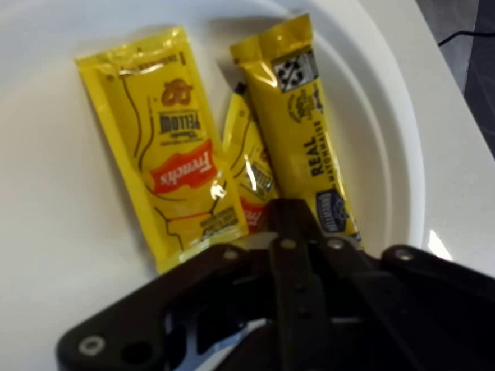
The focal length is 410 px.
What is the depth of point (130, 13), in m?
0.137
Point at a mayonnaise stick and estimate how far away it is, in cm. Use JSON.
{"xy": [297, 123], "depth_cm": 15.6}
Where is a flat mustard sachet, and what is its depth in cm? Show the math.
Location: (163, 146)
Opposite edges: (118, 166), (215, 128)
Size in pixels = √((215 - 118)² + (166 - 128)²) = 104 px
Actual size ≈ 3.8 cm
Depth = focal length · actual size / size in pixels = 410 · 3.8 / 104 = 15.0 cm
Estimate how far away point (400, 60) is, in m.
0.185
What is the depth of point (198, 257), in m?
0.118
